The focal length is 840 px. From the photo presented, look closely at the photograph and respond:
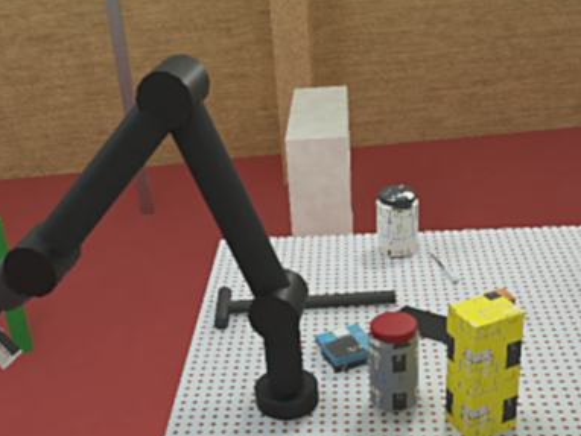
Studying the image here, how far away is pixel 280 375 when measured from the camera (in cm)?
118.7

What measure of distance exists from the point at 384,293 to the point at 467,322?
0.402 m

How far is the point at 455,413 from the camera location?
1.150 metres

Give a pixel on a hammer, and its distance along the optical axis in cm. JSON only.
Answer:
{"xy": [314, 303], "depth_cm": 146.3}

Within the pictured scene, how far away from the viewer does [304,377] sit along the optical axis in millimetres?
1235

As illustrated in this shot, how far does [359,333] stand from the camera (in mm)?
1349

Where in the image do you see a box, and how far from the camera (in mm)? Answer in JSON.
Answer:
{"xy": [344, 347], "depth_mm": 1316}

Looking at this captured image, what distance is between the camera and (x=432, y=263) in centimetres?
160.0

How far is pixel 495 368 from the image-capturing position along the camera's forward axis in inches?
43.06

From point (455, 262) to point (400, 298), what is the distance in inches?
6.69

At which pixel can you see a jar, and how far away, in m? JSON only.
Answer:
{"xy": [397, 221], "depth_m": 1.589}

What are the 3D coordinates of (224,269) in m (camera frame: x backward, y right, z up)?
(-1.636, -0.130, -0.101)

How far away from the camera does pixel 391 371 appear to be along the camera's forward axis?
116.4 centimetres

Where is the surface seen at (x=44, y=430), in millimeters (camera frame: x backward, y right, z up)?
(-2688, -807, -698)

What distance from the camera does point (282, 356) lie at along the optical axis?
46.12 inches

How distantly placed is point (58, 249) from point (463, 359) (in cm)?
54.2
